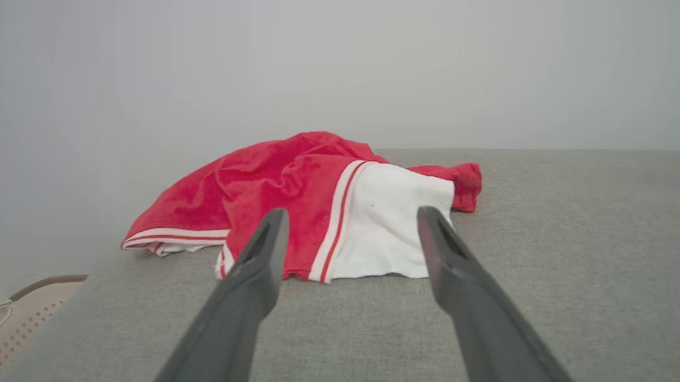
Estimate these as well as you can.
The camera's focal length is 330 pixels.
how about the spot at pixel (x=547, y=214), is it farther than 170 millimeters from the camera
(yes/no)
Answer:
yes
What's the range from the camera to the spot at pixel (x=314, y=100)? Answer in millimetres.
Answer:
575 millimeters
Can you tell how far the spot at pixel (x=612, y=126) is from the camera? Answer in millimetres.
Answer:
545 millimeters
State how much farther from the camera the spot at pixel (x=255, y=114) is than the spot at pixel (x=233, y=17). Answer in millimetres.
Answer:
90 millimeters
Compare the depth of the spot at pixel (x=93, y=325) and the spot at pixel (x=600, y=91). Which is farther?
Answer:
the spot at pixel (x=600, y=91)
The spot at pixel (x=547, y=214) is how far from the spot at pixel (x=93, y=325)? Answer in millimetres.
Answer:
402 millimeters
